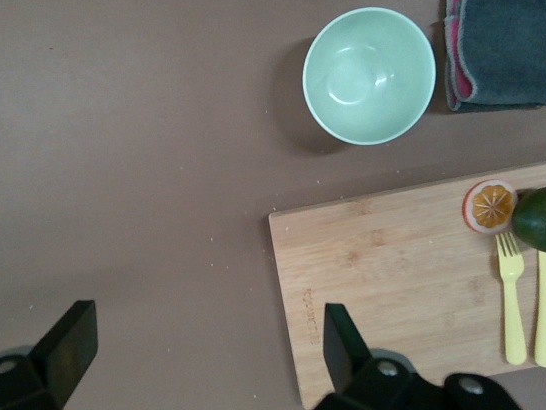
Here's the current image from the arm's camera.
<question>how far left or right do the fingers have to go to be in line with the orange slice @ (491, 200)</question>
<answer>right: 27.6 cm</answer>
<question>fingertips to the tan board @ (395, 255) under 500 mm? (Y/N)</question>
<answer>Y</answer>
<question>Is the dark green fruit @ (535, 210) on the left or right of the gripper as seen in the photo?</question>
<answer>right</answer>
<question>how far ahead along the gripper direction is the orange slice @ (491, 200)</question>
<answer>23.6 cm</answer>
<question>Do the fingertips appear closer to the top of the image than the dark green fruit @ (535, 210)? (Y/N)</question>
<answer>N</answer>
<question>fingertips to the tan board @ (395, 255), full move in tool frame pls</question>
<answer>right: 18.0 cm, down: 5.9 cm, forward: 24.2 cm</answer>
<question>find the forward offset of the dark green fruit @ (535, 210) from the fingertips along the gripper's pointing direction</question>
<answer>20.1 cm</answer>
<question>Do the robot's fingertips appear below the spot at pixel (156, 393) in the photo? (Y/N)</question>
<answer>N</answer>
